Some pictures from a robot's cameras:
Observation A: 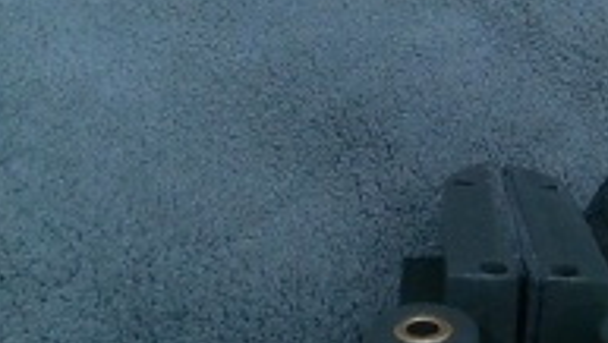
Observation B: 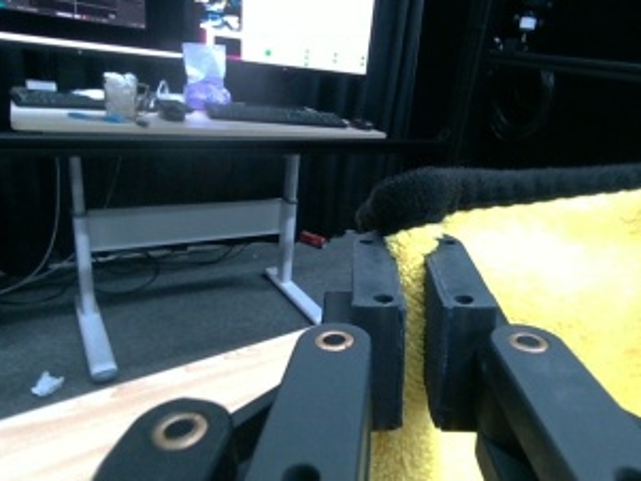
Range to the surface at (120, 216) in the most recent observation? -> Somewhere near 1599 mm.
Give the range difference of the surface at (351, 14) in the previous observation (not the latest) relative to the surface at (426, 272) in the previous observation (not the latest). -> Something like 41 mm.
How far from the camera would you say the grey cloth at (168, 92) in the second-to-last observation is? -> I'd say 115 mm.
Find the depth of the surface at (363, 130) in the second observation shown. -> Around 1503 mm.
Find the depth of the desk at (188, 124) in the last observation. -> Maybe 1250 mm.
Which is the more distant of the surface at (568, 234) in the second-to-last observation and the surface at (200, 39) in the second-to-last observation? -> I'd go with the surface at (200, 39) in the second-to-last observation.
